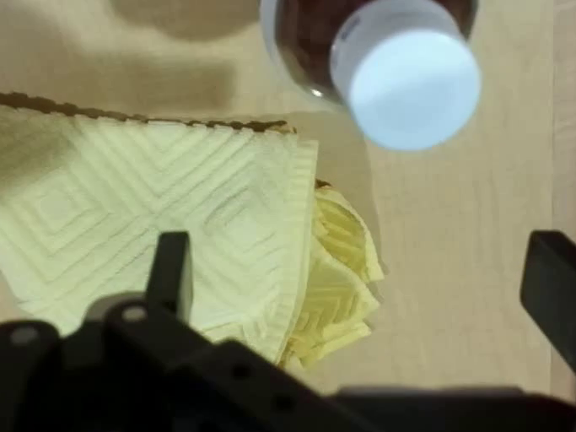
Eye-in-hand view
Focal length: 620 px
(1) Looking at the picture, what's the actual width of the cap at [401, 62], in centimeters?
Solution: About 2.9 cm.
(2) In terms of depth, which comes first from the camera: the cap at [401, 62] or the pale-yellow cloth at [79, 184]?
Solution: Closer: the cap
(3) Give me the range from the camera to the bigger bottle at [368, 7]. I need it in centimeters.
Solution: Roughly 14.8 cm from the viewpoint.
